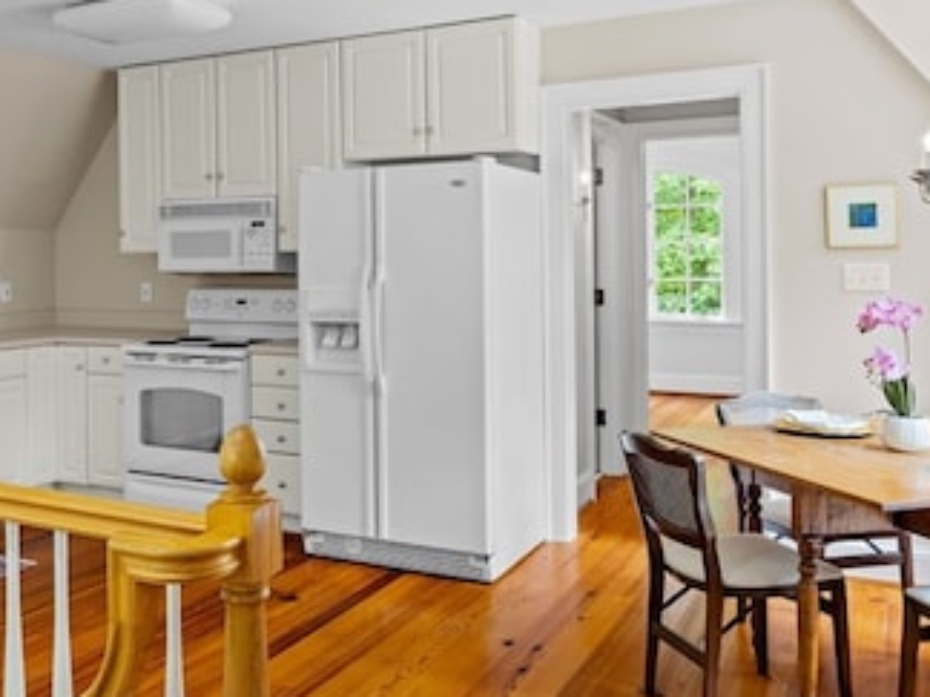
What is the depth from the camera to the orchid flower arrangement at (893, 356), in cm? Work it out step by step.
Edges: (898, 297), (893, 415)
Physical span parallel to the image plane ≈ 36.2 cm
Span in the image = sqrt((898 - 893)^2 + (415 - 297)^2) = 118 px
Focal length ≈ 1000 px
Distance = focal length * physical span / span in the image = 1000 * 36.2 / 118 = 306.8 cm
